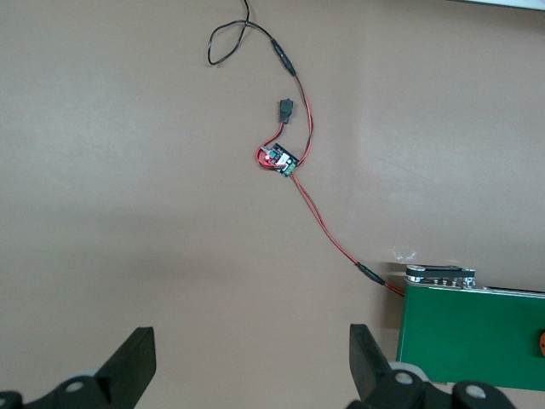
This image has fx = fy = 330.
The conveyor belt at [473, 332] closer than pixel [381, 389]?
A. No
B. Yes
A. No
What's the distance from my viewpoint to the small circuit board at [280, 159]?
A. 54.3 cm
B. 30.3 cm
A. 54.3 cm
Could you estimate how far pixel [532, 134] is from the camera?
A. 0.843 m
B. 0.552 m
B. 0.552 m
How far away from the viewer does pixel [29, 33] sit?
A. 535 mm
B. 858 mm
A. 535 mm
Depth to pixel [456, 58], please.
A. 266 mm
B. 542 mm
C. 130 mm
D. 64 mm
B. 542 mm
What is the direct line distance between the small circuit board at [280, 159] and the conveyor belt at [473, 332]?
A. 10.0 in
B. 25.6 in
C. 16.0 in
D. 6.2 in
C. 16.0 in
